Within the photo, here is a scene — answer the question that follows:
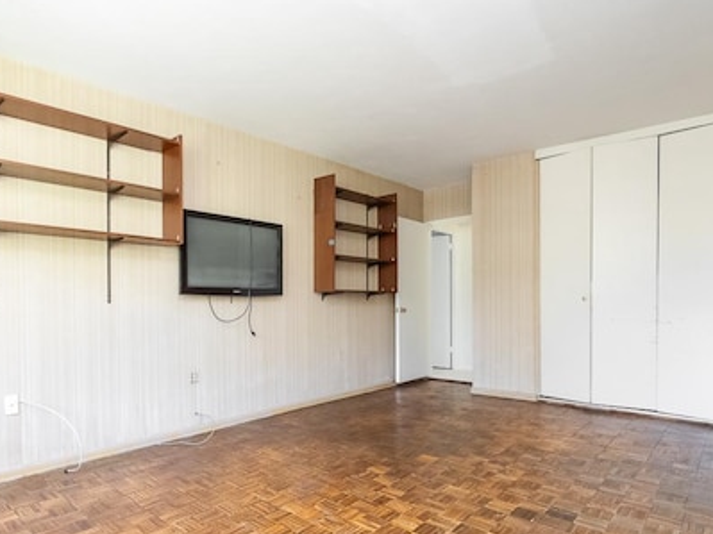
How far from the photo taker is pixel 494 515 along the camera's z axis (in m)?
2.21

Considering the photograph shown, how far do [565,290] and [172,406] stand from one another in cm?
376

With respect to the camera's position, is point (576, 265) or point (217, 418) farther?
point (576, 265)

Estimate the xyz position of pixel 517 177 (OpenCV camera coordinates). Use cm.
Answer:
(156, -88, 511)

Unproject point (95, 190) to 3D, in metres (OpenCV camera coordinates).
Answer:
(-1.72, -0.50, 2.87)

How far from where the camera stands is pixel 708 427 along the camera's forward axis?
13.3ft

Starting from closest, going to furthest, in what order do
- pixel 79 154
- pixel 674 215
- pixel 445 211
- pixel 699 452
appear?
1. pixel 79 154
2. pixel 699 452
3. pixel 674 215
4. pixel 445 211

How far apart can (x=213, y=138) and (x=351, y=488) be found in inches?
110

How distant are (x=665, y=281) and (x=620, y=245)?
0.45 metres

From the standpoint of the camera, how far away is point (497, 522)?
84.1 inches

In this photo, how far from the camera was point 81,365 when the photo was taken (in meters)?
2.70

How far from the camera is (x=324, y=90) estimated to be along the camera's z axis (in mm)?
3278

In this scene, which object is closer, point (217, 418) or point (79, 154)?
point (79, 154)

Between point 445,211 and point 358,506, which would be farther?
point 445,211

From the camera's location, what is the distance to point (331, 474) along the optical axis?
2.65m

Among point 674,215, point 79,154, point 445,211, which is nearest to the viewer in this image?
point 79,154

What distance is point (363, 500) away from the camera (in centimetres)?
229

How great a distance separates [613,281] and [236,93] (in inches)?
144

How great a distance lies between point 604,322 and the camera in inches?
181

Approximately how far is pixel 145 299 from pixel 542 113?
335cm

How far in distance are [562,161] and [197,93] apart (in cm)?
349

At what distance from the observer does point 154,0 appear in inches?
86.1

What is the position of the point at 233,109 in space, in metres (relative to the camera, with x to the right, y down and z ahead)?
(-0.96, -1.17, 3.49)
